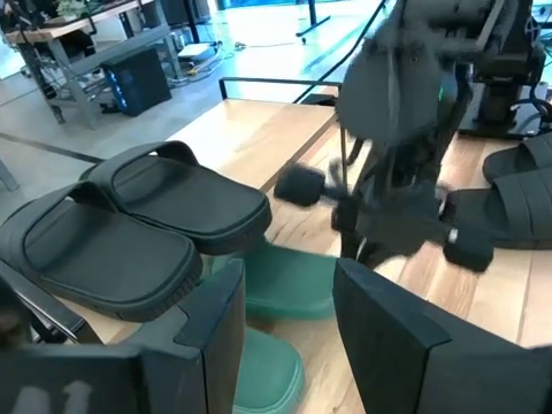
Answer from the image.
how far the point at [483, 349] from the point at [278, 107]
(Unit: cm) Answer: 50.0 centimetres
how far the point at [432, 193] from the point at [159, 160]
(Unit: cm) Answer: 26.5 centimetres
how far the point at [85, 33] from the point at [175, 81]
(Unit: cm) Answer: 87.5 centimetres
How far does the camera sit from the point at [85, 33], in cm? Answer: It's roughly 312.8 centimetres from the lens.
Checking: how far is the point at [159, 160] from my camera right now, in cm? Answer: 38.7 centimetres or so.
